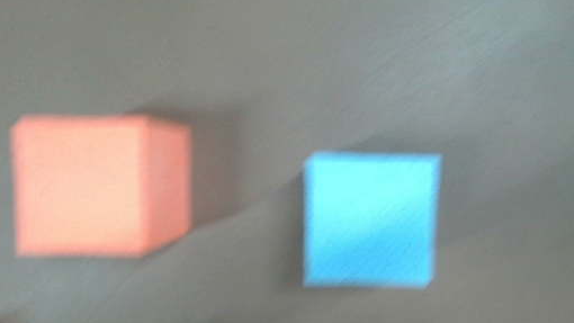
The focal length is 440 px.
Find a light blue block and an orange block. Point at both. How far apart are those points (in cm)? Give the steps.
Light blue block: at (371, 204), depth ~ 19.7 cm
Orange block: at (101, 185), depth ~ 20.0 cm
Difference across the image ~ 12.5 cm
Depth difference = 20.0 - 19.7 = 0.3 cm
Total distance = sqrt(difference across the image**2 + depth difference**2) = sqrt(12.5**2 + 0.3**2) = 12.5 cm
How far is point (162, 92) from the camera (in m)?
0.26
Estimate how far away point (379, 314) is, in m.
0.27
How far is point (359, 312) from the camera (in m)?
0.27
